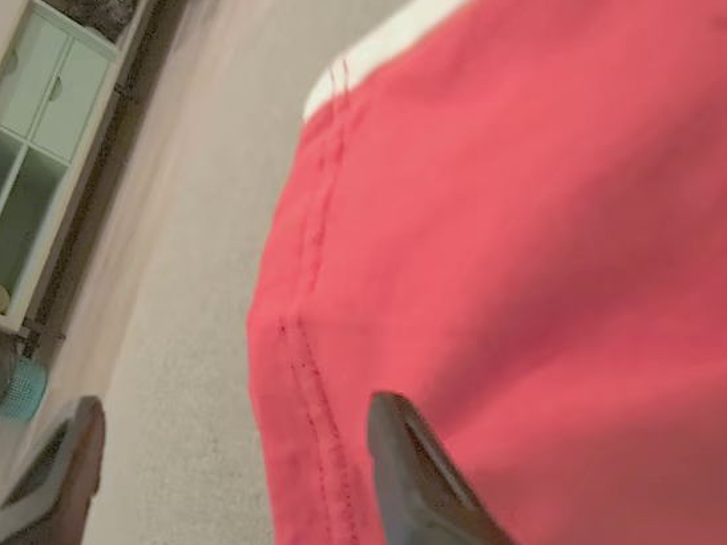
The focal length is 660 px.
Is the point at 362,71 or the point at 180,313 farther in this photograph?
the point at 180,313

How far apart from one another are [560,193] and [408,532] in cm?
5.6

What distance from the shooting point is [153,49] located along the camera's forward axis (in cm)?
253.0

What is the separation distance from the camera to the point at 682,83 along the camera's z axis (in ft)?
0.335

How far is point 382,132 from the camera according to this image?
0.152 m

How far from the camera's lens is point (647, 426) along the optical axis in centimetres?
9.5

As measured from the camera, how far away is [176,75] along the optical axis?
2130mm

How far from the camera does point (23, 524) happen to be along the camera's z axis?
72mm

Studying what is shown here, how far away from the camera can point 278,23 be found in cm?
43.3

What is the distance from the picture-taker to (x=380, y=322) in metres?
0.132

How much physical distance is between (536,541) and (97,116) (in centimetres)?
225.5

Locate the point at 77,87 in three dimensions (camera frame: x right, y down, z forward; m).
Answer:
(-0.925, -0.613, 2.086)

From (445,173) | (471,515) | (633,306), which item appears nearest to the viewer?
(471,515)

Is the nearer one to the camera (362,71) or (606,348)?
(606,348)

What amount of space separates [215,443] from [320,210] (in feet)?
0.477

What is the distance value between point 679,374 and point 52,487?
85 millimetres

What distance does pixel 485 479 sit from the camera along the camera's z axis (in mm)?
111

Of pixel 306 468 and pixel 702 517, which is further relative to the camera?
pixel 306 468

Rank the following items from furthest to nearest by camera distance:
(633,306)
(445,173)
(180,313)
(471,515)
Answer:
(180,313) → (445,173) → (633,306) → (471,515)

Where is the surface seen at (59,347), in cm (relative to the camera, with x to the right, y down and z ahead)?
(-95.8, 22.9, 193.6)

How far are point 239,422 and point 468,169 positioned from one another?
0.525ft

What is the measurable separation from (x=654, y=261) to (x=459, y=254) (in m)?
0.031

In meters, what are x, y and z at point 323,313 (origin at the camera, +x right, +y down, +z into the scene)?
(-0.009, 0.009, 0.140)
